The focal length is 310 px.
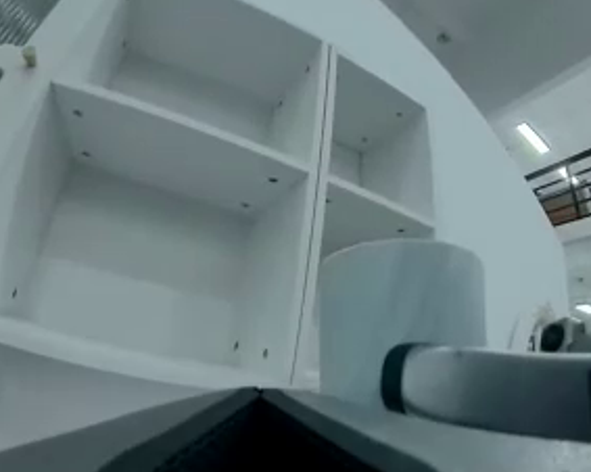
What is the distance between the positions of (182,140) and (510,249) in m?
1.40

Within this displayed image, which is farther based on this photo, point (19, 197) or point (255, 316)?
point (255, 316)

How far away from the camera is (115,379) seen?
1.497 feet

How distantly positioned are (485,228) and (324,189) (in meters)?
1.00

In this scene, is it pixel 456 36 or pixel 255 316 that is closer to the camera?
pixel 255 316

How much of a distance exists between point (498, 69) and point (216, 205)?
5.23m

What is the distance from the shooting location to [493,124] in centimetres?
447.7

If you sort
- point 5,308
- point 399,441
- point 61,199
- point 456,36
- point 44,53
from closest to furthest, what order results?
point 399,441 → point 44,53 → point 5,308 → point 61,199 → point 456,36

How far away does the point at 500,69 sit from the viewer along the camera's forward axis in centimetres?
400.5

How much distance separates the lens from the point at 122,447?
0.193 ft

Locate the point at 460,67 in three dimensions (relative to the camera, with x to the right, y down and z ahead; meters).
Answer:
(2.494, -2.460, 4.160)

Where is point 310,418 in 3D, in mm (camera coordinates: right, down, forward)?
(5, 53, 85)

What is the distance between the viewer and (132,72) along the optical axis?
0.59m

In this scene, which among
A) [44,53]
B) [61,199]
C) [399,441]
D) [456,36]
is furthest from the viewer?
[456,36]

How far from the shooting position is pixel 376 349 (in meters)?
0.10

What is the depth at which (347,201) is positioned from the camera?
1.756 ft

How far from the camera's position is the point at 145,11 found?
0.50 meters

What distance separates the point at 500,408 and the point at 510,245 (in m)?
1.48

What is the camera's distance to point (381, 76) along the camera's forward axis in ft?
2.04

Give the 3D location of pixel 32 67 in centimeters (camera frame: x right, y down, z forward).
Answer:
(-32.0, -21.1, 28.2)

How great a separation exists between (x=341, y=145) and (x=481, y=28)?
437.3 centimetres

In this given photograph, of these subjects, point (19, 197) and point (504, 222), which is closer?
point (19, 197)

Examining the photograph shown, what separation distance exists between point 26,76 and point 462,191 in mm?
1286
